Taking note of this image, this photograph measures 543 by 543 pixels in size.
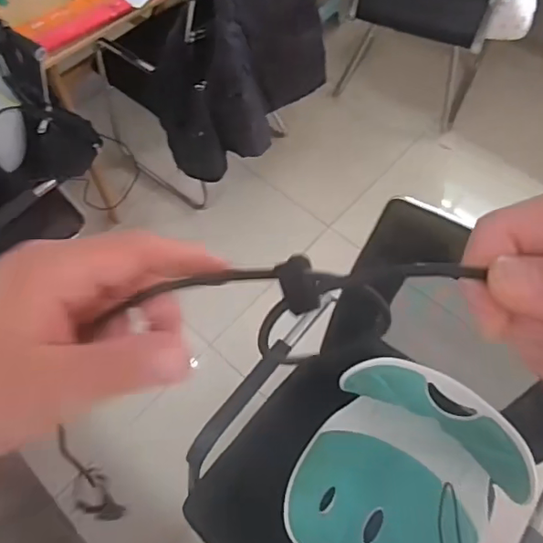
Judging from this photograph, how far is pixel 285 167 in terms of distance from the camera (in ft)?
6.661

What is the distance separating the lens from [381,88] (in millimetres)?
1967

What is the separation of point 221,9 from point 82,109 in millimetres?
808

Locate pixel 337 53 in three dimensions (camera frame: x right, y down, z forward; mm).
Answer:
(243, -850, 1950)

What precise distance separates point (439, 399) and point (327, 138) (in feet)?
4.400

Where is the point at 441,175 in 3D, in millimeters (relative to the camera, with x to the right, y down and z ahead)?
(646, -389, 2056)

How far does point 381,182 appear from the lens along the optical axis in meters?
2.019

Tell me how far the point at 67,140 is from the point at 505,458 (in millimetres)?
1034

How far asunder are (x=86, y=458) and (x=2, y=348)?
55.97 inches

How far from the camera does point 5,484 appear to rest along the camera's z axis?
1.429 m

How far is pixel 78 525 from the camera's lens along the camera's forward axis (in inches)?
56.67

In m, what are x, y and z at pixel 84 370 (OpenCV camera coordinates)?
(-0.073, 0.037, 0.201)

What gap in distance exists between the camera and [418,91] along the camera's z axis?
1.920 meters

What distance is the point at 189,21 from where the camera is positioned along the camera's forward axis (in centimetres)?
111.1

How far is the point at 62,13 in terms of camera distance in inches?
50.75

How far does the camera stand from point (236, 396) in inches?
38.91
